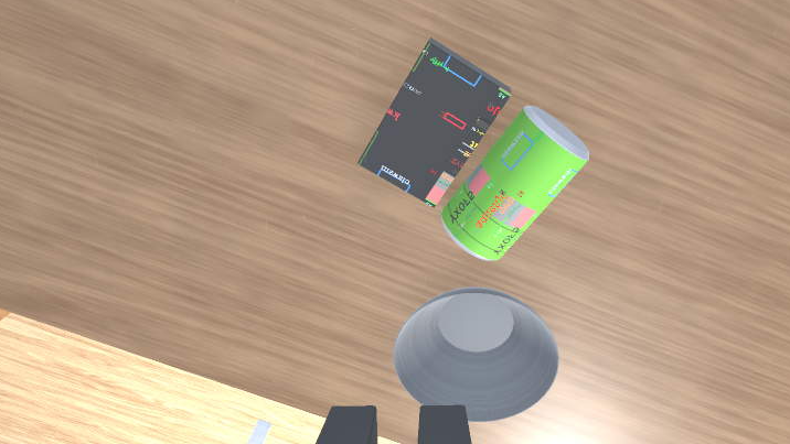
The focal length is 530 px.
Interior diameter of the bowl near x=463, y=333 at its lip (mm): 149
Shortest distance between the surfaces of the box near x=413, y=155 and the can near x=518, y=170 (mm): 7
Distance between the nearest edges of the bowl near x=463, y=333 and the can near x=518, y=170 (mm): 28
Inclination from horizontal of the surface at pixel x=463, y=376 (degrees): 52
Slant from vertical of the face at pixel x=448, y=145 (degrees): 90
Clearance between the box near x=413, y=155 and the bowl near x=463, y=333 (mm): 75
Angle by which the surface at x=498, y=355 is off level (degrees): 48
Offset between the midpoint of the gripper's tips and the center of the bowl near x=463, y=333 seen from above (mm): 241
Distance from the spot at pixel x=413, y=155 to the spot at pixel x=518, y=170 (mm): 93
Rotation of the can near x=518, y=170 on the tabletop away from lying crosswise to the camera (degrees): 57
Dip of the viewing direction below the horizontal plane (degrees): 61
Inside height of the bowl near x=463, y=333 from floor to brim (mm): 57
